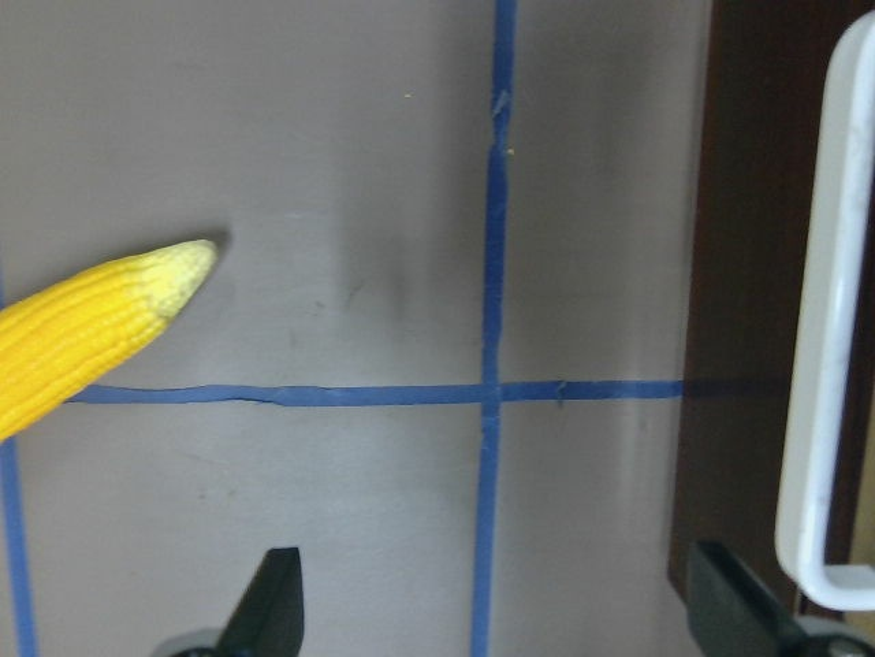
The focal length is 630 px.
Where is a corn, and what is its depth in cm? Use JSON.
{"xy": [71, 331], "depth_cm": 27.1}
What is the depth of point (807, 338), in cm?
17.7
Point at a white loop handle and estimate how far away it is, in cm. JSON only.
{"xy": [842, 174], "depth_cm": 16.3}
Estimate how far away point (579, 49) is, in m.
0.303
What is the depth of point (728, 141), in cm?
28.7
